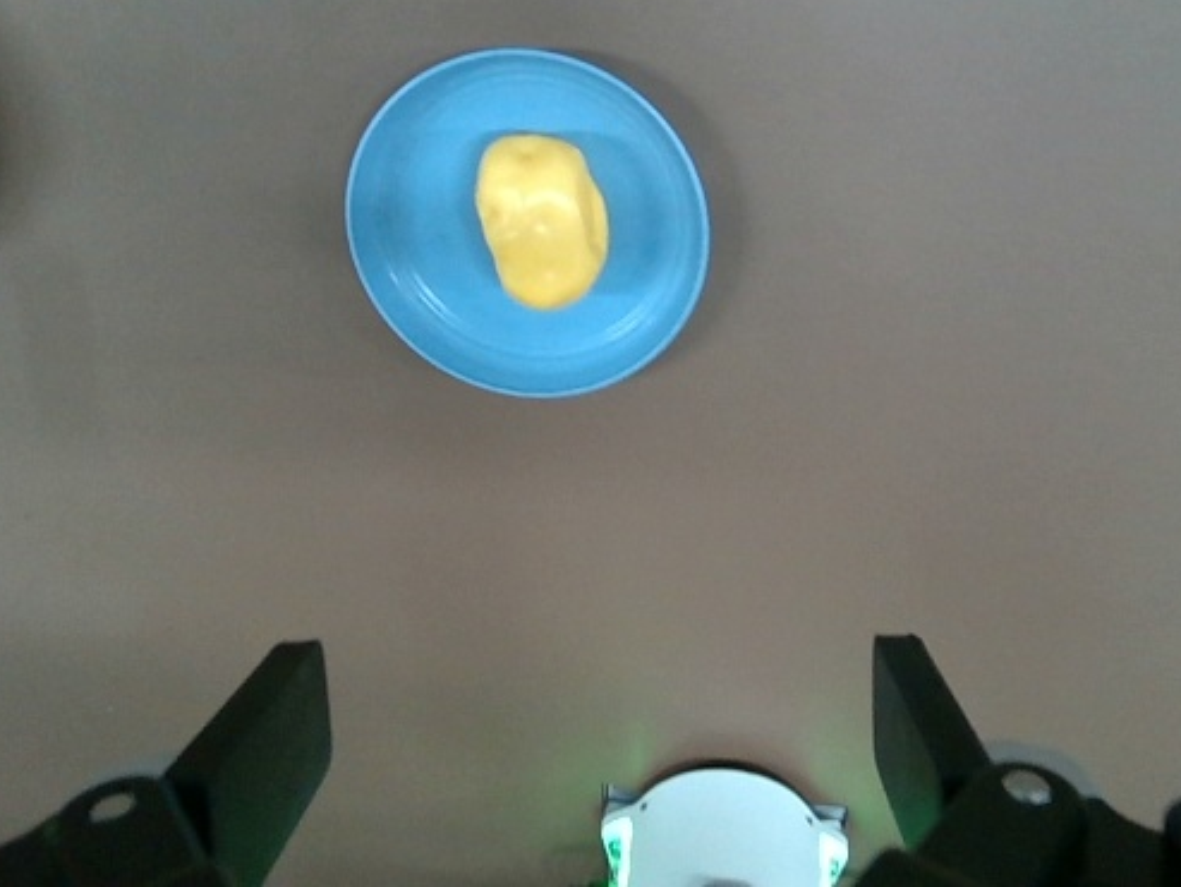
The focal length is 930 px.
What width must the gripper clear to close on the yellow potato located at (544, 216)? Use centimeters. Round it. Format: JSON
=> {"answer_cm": 6}
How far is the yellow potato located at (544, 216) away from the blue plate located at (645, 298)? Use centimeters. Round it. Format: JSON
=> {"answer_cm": 9}
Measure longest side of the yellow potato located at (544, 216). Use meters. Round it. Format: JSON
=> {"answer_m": 0.09}
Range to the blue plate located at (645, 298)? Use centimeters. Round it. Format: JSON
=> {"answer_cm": 53}
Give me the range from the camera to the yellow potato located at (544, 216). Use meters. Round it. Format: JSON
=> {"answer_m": 0.47}
